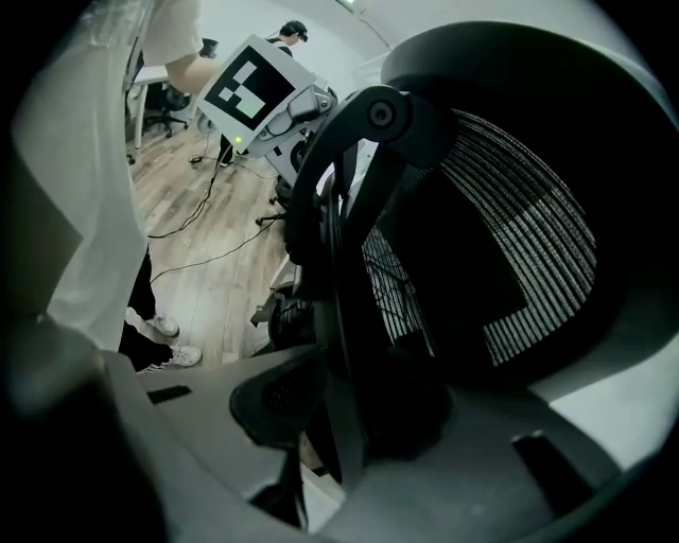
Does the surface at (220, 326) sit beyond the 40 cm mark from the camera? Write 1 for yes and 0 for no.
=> 1
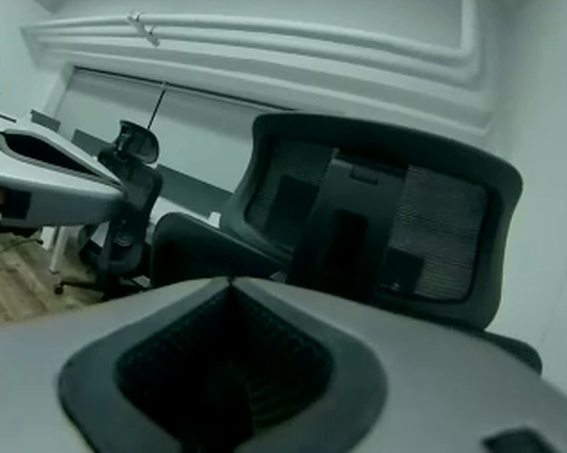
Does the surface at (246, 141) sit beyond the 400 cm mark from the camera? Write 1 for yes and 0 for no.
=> 0
